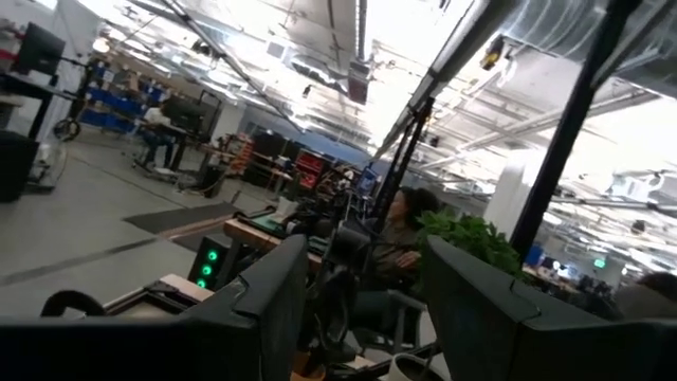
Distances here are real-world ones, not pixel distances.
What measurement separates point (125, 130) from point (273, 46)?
283.6cm

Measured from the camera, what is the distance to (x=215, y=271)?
251.3cm

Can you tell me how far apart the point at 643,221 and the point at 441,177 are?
2.75m

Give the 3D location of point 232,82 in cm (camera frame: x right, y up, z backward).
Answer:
(-196.7, 201.8, -618.8)

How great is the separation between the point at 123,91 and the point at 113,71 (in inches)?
12.55

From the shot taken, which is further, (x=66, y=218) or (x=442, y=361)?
(x=66, y=218)

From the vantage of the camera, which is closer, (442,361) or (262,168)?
(442,361)

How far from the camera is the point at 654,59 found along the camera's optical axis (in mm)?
2058

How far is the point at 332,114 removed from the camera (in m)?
5.84

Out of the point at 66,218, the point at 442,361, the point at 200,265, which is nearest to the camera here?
the point at 442,361

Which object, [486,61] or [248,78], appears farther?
[248,78]

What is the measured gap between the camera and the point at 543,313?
0.06 meters

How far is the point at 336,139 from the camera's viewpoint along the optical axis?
5.84m

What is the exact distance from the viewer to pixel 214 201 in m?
5.62

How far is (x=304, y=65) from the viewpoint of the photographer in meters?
5.50

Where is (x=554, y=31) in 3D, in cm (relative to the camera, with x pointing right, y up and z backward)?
(136.6, 103.5, -216.1)

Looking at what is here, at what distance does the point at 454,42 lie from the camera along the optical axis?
2.35 meters

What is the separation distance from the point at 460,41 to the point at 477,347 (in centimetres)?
254.5

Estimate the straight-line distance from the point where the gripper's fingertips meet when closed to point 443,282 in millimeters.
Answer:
28

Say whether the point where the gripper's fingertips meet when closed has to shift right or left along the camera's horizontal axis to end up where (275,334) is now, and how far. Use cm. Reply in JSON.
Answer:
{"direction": "left", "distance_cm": 2.3}

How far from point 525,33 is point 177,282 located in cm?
250.8

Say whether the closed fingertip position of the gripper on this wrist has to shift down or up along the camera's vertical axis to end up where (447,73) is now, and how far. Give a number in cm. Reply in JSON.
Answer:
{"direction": "up", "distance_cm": 95.0}

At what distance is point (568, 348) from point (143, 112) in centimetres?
655.1

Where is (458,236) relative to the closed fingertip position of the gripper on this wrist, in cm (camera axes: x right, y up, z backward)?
(20.3, -5.9, -50.9)

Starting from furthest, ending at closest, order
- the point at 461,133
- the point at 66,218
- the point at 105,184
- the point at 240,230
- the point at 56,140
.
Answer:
the point at 461,133
the point at 105,184
the point at 56,140
the point at 66,218
the point at 240,230

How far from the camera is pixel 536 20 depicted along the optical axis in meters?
2.15

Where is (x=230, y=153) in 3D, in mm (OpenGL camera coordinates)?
(-1931, 688, -5973)
